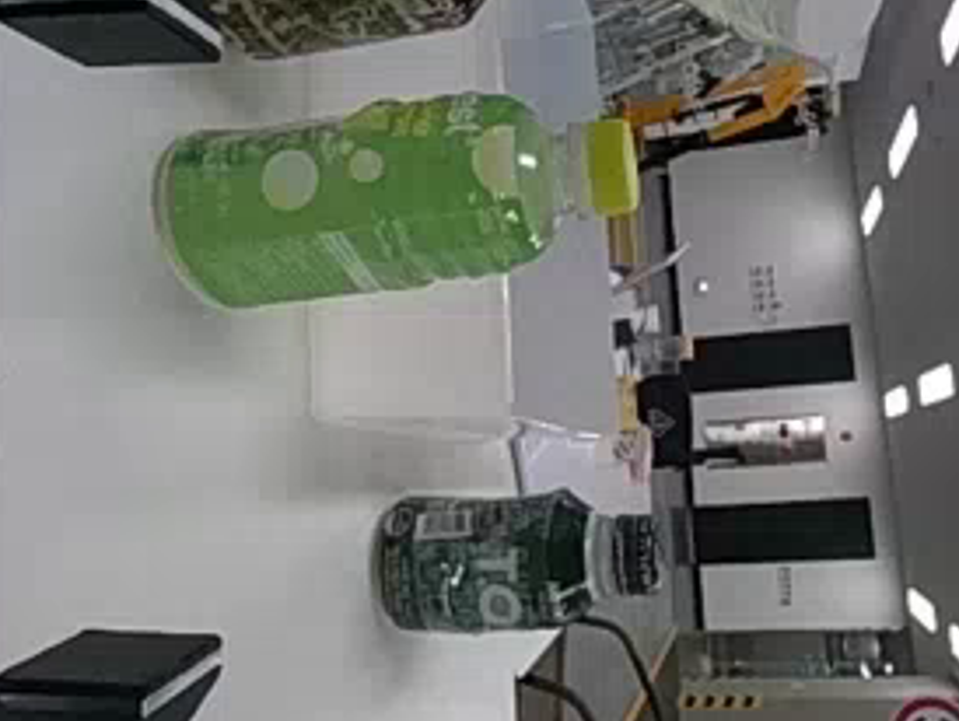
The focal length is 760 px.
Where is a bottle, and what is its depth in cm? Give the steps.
Location: (407, 197)
Edge pixels: (162, 235), (631, 154)
Apparent size = √((631 - 162)² + (235 - 154)²) = 476 px
Physical size ≈ 15.3 cm
Depth = focal length · physical size / apparent size = 760 · 15.3 / 476 = 24.4 cm
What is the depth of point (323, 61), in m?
0.34
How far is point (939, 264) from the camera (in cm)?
654.2
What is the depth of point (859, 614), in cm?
833.2
